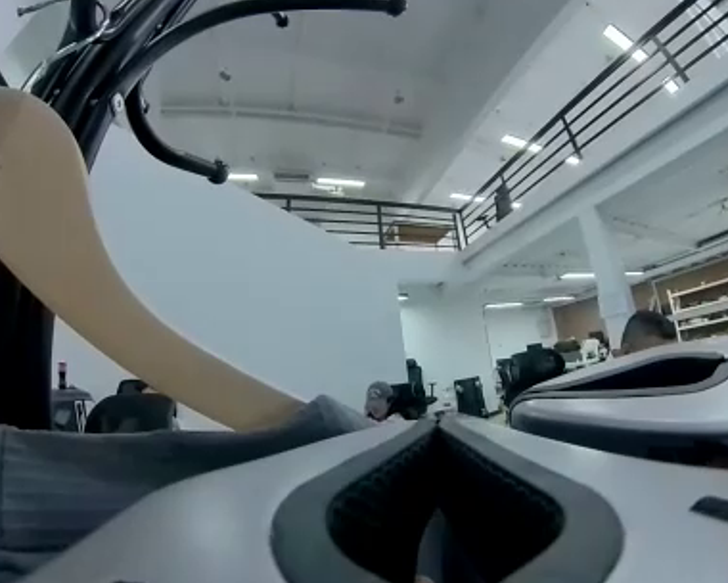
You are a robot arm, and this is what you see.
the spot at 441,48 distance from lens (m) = 3.5
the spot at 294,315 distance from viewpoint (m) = 2.3
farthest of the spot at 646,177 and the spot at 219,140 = spot at 219,140
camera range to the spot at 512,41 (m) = 3.1
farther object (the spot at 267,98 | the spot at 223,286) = spot at 267,98
